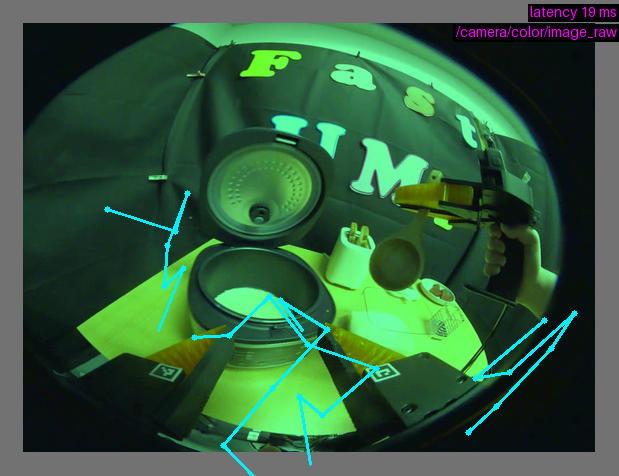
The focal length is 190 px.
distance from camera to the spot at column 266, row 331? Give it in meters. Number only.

0.192

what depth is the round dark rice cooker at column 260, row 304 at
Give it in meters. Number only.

0.346

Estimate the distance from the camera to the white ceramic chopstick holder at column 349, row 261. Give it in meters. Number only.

0.568

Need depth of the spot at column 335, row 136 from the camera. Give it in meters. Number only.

0.712

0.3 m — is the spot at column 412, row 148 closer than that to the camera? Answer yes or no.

no

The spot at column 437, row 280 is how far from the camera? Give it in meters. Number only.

0.921

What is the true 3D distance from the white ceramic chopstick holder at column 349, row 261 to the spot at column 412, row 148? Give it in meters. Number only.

0.701

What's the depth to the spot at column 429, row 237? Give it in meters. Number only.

0.832

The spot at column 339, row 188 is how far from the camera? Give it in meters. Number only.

0.787

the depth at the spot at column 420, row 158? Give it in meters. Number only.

0.743

